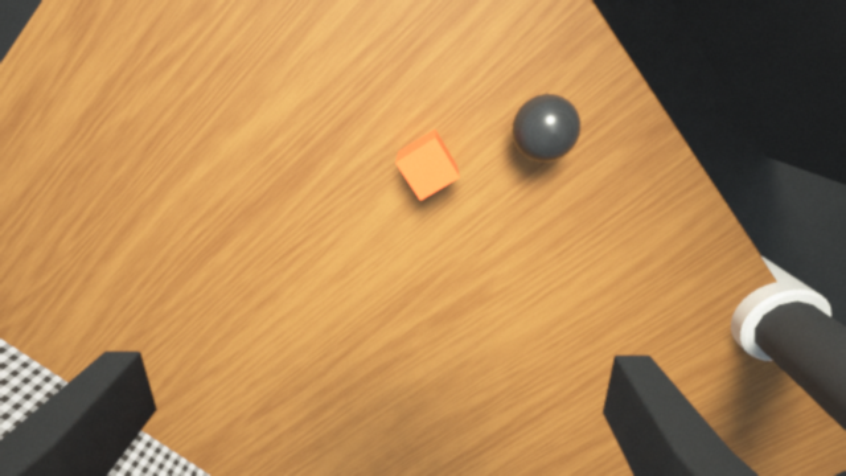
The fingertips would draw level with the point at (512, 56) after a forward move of 13.0in.
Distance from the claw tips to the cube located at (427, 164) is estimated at 11.6in.
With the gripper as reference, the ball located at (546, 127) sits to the right.
